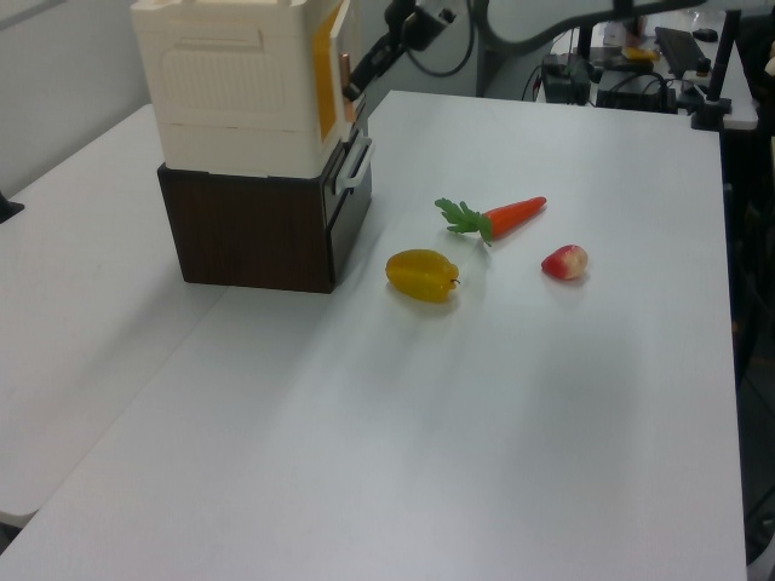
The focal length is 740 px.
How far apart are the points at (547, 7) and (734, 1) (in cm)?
20.7
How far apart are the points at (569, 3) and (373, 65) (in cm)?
27.7
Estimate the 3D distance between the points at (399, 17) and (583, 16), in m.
0.255
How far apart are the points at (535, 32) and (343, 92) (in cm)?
33.1
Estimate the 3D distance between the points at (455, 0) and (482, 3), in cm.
9.8
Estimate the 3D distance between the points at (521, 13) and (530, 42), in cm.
3.7
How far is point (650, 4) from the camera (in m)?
0.797
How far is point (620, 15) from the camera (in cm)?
80.9
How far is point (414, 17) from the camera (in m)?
0.961
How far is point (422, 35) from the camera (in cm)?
97.0
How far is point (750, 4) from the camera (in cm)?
82.5
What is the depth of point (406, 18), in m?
0.959
